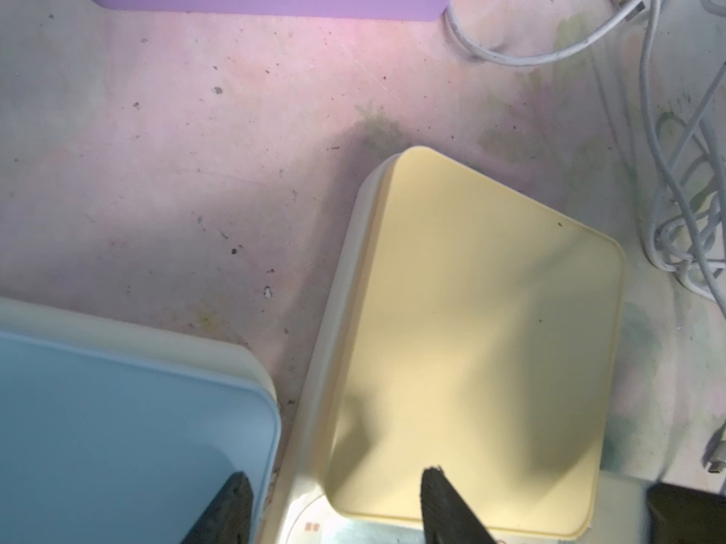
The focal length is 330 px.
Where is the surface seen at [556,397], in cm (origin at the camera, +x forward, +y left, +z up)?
(14.3, -7.9, -4.9)

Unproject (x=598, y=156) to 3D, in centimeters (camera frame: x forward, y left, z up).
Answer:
(21.7, -14.0, 6.4)

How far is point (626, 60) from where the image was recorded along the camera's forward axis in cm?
23.2

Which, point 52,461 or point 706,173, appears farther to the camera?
point 706,173

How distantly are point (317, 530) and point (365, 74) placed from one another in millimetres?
176

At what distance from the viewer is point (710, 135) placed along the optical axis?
0.842 feet

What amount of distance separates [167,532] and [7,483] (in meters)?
0.040

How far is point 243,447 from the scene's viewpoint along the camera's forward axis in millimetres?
89

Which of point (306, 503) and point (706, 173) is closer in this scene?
point (306, 503)

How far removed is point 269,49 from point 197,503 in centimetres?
15.4

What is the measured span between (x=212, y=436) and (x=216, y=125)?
10.6 cm

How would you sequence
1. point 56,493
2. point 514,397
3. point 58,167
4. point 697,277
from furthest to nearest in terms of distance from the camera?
point 697,277
point 514,397
point 58,167
point 56,493

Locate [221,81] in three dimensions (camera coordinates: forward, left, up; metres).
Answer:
(0.130, 0.057, 0.070)

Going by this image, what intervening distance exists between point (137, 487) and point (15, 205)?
3.73 inches

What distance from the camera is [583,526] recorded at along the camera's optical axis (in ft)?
0.479

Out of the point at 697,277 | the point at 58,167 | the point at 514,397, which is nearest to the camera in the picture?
the point at 58,167

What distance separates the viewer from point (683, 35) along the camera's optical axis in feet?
0.847

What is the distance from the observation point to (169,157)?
121 mm

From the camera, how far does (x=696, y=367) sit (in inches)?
9.55

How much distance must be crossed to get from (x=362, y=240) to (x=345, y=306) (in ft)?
0.077

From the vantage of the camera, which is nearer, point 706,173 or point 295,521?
point 295,521

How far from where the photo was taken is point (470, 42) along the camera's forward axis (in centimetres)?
17.9

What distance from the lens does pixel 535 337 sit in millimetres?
140
